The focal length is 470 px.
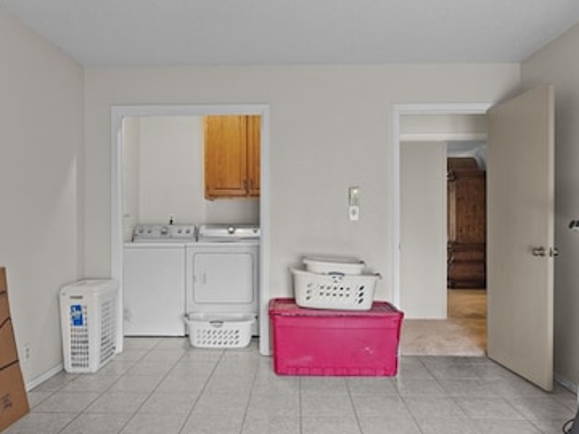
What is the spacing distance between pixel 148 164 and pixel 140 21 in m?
2.20

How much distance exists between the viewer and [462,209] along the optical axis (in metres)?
8.20

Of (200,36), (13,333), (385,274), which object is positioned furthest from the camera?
(385,274)

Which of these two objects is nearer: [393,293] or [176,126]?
[393,293]

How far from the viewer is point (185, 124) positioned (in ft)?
16.2

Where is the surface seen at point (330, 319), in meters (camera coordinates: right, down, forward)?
(0.28, 0.71, 3.24)

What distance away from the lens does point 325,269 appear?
11.1 feet

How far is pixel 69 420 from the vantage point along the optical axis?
2487 millimetres

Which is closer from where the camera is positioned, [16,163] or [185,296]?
[16,163]

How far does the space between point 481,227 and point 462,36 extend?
18.1 feet

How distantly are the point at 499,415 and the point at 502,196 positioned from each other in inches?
61.2

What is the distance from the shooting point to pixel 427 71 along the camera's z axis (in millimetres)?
3787

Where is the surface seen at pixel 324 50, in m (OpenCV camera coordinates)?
(0.25, -1.23, 3.46)

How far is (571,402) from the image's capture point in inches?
110

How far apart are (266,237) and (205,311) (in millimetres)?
991

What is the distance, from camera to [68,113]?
352 centimetres

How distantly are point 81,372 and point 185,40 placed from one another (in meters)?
2.46

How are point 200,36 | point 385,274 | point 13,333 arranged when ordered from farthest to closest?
point 385,274 → point 200,36 → point 13,333

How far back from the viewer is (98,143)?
12.5 feet

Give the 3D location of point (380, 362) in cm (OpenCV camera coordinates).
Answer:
(63, 101, 324)

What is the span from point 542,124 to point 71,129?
332 cm

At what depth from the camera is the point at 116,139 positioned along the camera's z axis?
380 centimetres
